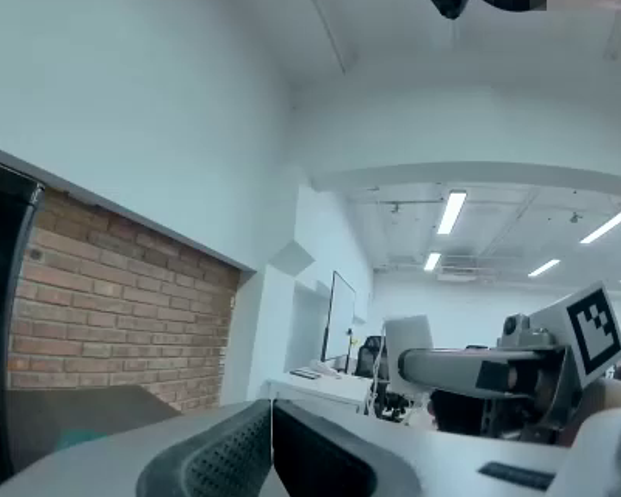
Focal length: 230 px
The spot at pixel (x=443, y=197) vs the spot at pixel (x=127, y=113): is the first one farther from the camera?

yes

Along the viewing direction, how far away is the spot at pixel (x=324, y=229)? [centimetres] Number only.

259

please estimate depth for the spot at pixel (x=268, y=123)
[centimetres] Number only.

158

I'm trying to figure out if the spot at pixel (x=369, y=260) or the spot at pixel (x=474, y=226) is closer to the camera. Which?

spot at pixel (x=474, y=226)

